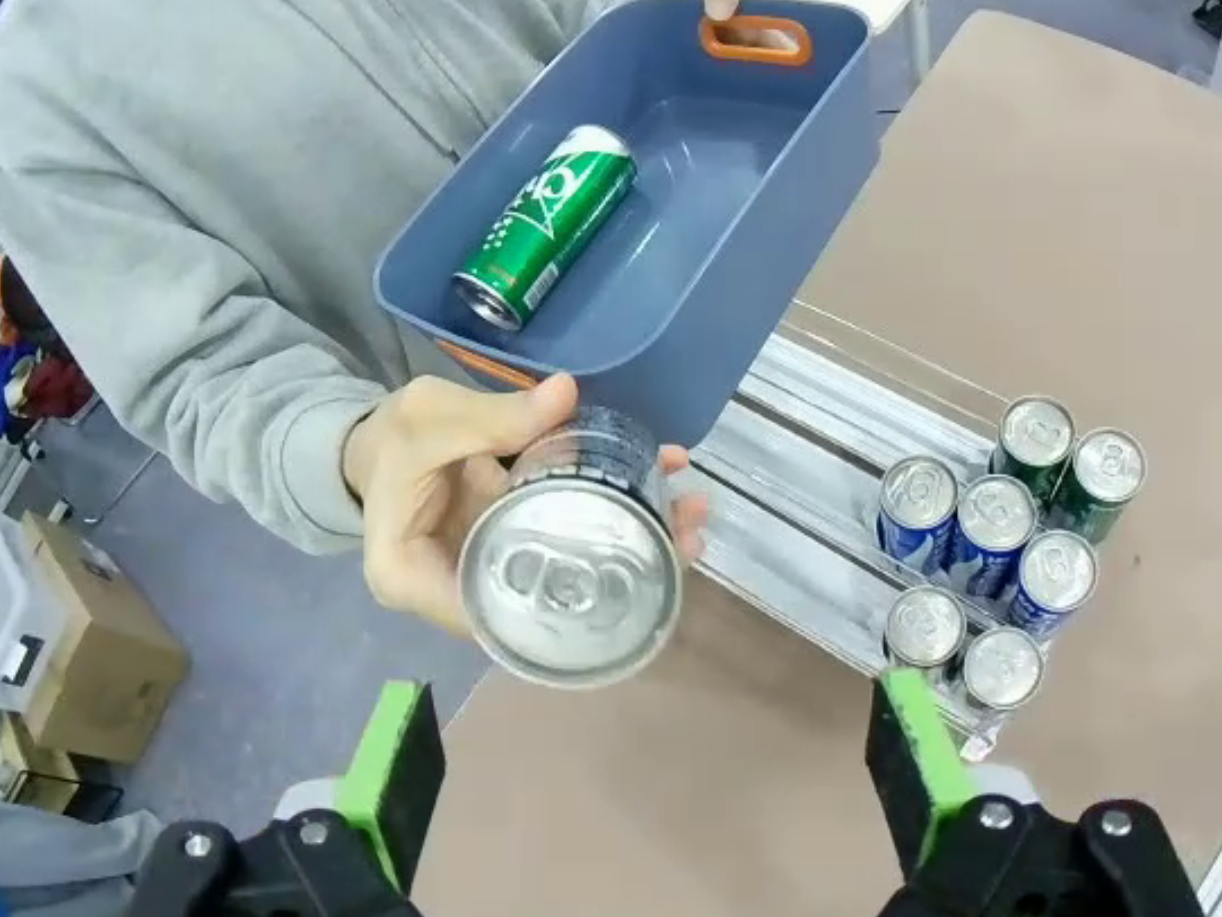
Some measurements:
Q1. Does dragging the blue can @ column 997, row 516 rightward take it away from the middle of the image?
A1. yes

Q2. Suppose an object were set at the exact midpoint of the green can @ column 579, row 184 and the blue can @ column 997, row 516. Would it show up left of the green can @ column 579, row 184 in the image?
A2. no

